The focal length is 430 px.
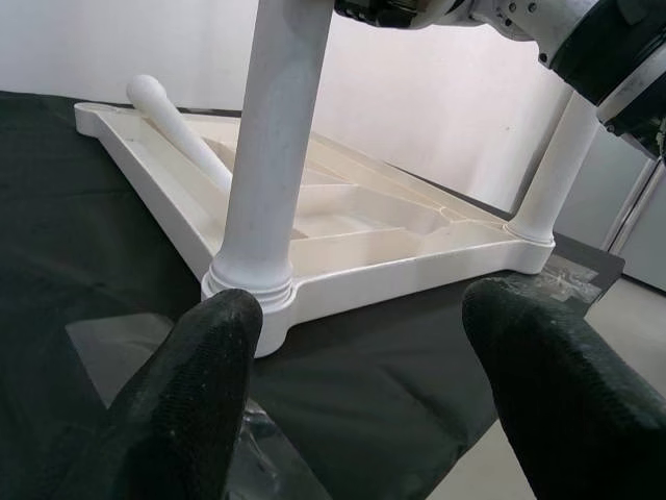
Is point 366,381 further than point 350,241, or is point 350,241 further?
point 350,241

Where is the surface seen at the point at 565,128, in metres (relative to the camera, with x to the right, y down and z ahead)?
(0.235, -0.124, 0.434)

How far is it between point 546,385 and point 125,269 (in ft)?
0.998

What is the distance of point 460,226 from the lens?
474 mm

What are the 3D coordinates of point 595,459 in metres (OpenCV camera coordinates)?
(0.037, 0.030, 0.060)

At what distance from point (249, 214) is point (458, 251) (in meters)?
0.221

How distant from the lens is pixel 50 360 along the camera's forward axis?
0.218 metres

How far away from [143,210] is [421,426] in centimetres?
31.0

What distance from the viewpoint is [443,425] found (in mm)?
244

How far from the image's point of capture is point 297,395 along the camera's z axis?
23.9 centimetres

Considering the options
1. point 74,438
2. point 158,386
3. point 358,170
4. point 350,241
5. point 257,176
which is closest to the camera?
point 158,386

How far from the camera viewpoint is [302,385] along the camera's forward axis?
0.247 metres

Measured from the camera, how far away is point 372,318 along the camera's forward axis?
32.7cm

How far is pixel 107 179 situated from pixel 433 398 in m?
0.386

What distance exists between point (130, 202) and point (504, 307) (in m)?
0.399

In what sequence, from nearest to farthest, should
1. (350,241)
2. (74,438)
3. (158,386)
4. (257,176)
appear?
1. (158,386)
2. (74,438)
3. (257,176)
4. (350,241)

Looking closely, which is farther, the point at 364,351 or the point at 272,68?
the point at 364,351

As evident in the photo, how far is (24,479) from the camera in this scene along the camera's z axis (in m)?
0.165

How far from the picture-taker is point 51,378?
209mm

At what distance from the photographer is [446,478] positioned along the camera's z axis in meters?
0.222

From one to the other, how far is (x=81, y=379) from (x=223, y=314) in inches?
6.85

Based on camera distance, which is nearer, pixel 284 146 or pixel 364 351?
pixel 284 146

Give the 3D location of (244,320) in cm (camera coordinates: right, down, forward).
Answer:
(-1.9, 1.5, 8.9)
